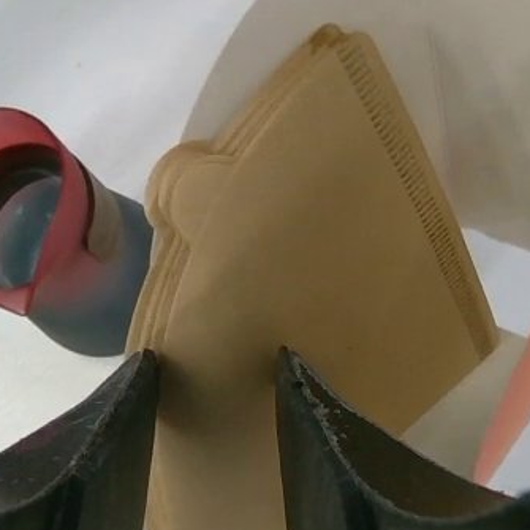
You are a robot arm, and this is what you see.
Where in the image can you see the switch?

There isn't a switch in this view.

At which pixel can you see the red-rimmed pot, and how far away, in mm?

(11, 236), 285 mm

